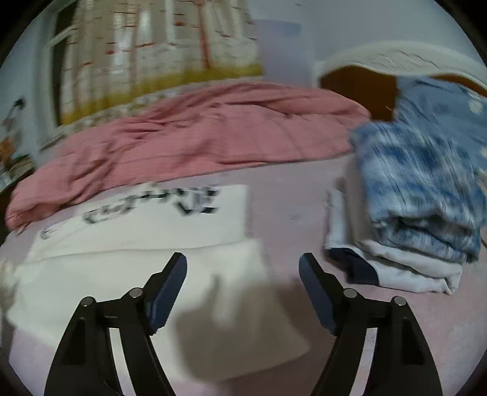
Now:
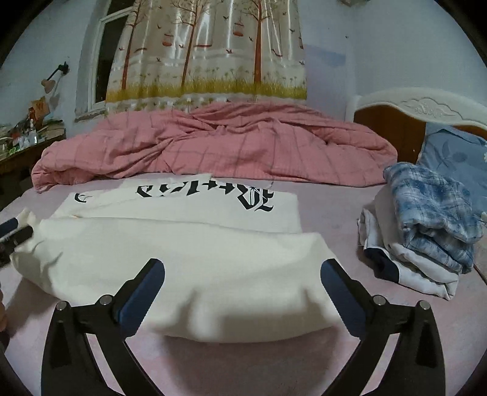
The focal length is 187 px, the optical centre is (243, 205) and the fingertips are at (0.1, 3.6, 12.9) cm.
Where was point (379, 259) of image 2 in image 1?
[347, 261]
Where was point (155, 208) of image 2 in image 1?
[98, 236]
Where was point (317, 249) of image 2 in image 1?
[249, 266]
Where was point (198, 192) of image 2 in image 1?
[136, 207]
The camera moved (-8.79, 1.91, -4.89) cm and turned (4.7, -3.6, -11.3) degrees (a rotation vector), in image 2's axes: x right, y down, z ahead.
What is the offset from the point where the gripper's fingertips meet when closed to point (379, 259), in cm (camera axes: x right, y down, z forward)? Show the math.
Match in image 1: (347, 261)
Lens distortion: too large to triangulate
Depth ≈ 21.1 cm
Right of the camera ≈ 19.7 cm
Down from the camera ≈ 7.9 cm
Offset = (right, down, depth) - fingertips = (19.7, 7.9, 21.1) - (0.1, 3.6, 12.9) = (19.6, 4.3, 8.2) cm
Would the fingertips close on that exact spot? no
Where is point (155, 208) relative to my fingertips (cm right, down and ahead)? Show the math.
Match in image 1: (98, 236)
Lens distortion: too large to triangulate
Depth ≈ 30.0 cm
Right of the camera ≈ -15.3 cm
Down from the camera ≈ 0.6 cm
Offset = (right, down, depth) - fingertips = (-15.3, 0.6, 30.0) - (0.1, 3.6, 12.9) = (-15.4, -3.0, 17.1) cm
Would the fingertips close on that exact spot? no
